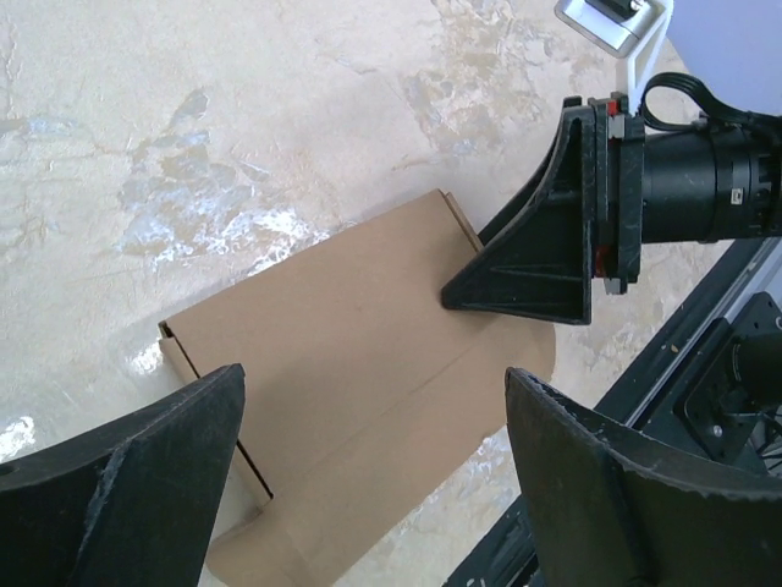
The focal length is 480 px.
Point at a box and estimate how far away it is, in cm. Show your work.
Pixel: (375, 388)
Endpoints: (288, 260), (411, 509)
Apparent size = sqrt((411 - 288)^2 + (509 - 260)^2) = 278 px
True size: about 14.1 cm
Depth = focal length * true size / apparent size = 480 * 14.1 / 278 = 24.3 cm
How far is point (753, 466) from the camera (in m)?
0.419
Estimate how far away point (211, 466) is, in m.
0.120
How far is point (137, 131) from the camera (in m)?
0.276
